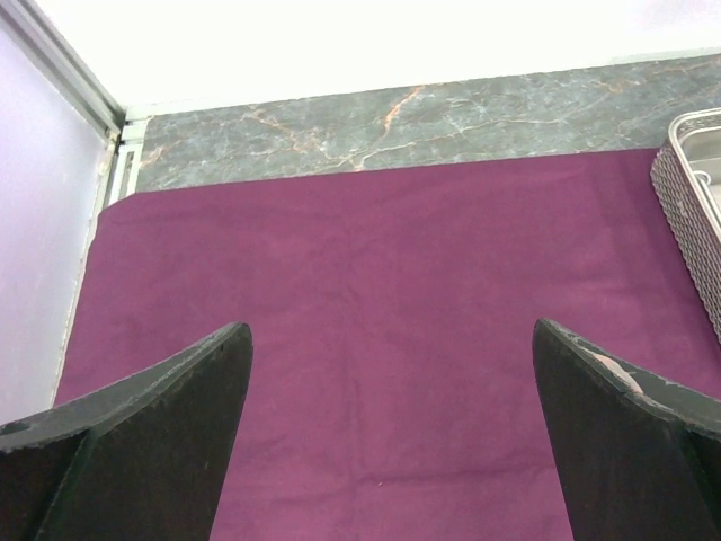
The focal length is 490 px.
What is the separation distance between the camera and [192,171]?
0.545 m

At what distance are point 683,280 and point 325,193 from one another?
1.152 ft

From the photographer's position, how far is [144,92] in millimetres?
598

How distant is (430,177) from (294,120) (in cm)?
17.5

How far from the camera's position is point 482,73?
55.0 centimetres

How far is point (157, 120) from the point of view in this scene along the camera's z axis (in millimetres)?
586

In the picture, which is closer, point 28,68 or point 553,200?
point 553,200

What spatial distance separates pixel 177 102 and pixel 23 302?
0.277 meters

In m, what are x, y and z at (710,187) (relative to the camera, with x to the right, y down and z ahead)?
(0.337, -0.080, 0.442)

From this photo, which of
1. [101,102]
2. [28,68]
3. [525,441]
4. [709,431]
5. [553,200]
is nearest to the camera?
[709,431]

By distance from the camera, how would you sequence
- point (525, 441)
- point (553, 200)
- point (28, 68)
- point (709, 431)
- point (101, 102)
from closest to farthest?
point (709, 431) < point (525, 441) < point (553, 200) < point (28, 68) < point (101, 102)

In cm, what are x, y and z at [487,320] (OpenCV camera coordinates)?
(11.3, 4.5, 42.7)

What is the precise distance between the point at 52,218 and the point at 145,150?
4.72 inches

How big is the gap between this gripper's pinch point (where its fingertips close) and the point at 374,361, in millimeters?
284

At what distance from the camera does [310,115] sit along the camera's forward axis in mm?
558

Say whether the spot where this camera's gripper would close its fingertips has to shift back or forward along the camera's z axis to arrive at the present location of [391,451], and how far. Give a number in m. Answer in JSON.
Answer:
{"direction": "forward", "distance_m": 0.244}

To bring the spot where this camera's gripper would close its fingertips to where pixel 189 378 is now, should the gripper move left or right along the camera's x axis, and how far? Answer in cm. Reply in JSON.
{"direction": "left", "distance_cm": 4.6}

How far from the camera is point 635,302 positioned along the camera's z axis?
1.359 ft

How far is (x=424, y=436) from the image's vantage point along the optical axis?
394 mm

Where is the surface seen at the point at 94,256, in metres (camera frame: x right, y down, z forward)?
(-0.273, -0.014, 0.520)

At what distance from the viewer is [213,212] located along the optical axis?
20.36 inches

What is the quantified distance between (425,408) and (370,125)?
0.311 metres

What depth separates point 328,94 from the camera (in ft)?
1.867

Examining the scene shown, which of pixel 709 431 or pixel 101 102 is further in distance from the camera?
pixel 101 102

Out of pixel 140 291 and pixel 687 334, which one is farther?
pixel 140 291

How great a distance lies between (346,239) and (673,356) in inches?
12.19

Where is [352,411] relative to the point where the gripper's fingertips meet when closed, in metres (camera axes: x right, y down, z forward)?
(-0.016, 0.100, 0.262)
